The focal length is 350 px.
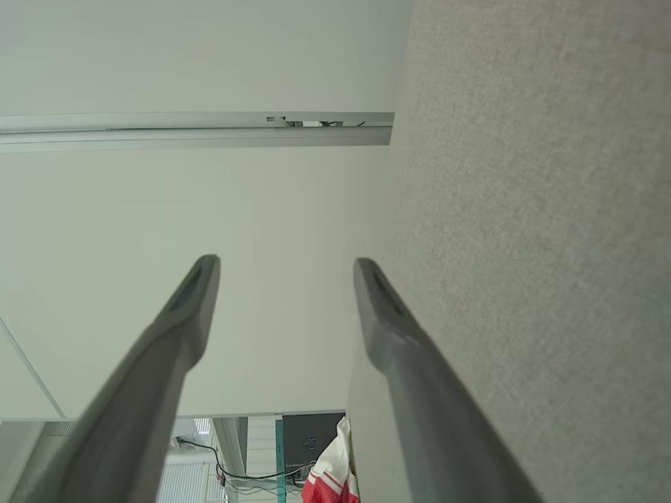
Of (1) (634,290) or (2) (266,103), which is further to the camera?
(2) (266,103)

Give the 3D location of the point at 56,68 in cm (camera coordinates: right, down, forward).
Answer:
(-49.1, -32.6, 52.9)

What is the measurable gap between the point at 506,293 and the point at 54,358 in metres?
1.216

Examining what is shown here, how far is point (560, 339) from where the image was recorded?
0.160 meters

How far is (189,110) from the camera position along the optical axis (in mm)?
607

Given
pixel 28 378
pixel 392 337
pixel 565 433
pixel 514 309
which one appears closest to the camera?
pixel 392 337

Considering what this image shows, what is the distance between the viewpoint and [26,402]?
1.002 m

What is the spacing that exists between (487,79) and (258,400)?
115.9 cm

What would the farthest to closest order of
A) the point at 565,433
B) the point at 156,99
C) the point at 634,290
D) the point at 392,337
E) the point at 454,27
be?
the point at 156,99
the point at 454,27
the point at 565,433
the point at 634,290
the point at 392,337

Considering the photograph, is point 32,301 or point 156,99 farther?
point 32,301

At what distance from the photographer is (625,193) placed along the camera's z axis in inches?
5.17

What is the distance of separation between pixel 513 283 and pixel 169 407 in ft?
0.568

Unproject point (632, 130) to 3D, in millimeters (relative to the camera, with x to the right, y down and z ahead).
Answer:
(103, -42, 128)

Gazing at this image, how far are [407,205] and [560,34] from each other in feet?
0.592

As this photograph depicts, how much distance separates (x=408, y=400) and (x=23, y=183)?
2.931 feet

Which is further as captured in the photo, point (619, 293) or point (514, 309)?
point (514, 309)

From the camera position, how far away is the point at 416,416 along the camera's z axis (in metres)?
0.068

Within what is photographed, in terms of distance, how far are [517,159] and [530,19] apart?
0.217 ft

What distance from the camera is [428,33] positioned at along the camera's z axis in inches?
11.18

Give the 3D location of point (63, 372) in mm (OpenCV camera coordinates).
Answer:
(-839, 379, 949)

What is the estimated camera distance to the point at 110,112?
586 mm

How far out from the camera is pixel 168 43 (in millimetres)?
539

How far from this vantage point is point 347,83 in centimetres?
62.4
